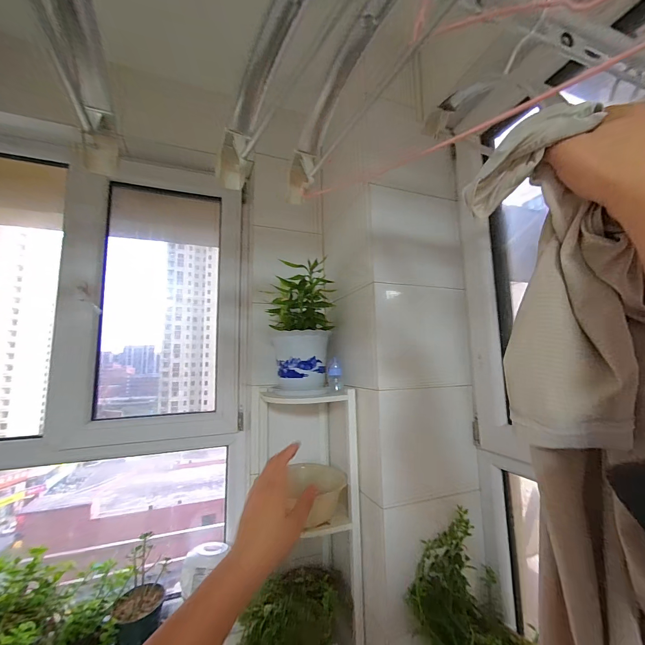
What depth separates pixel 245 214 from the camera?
1.281m

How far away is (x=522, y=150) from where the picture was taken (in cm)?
25.8

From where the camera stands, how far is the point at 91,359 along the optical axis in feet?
3.488

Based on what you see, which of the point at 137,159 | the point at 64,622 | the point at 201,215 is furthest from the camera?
the point at 201,215

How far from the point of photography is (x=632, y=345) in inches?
9.31

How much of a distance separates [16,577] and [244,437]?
0.726 metres

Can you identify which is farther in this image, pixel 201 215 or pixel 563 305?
pixel 201 215

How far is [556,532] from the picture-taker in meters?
0.284

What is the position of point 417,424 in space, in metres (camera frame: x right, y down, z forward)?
(0.278, 0.300, 0.899)

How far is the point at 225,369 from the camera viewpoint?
46.34 inches

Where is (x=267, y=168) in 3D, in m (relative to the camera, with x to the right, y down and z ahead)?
(-0.206, -0.578, 1.156)

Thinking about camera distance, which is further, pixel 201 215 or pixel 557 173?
pixel 201 215

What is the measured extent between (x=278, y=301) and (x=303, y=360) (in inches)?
8.47

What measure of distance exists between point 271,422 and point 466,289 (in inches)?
31.43

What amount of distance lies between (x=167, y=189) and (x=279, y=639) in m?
1.595

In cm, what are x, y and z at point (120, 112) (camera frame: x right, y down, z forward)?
(-72.7, -75.4, 110.6)

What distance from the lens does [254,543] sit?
32.6 centimetres

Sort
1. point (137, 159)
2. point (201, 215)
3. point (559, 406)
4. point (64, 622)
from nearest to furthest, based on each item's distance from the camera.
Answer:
point (559, 406) < point (64, 622) < point (137, 159) < point (201, 215)

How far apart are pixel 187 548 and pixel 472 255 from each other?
1.395 metres

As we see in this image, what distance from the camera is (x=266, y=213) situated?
118.3 cm

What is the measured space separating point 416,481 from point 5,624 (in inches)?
44.71

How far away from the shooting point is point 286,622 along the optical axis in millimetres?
827

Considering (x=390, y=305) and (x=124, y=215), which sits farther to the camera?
(x=124, y=215)
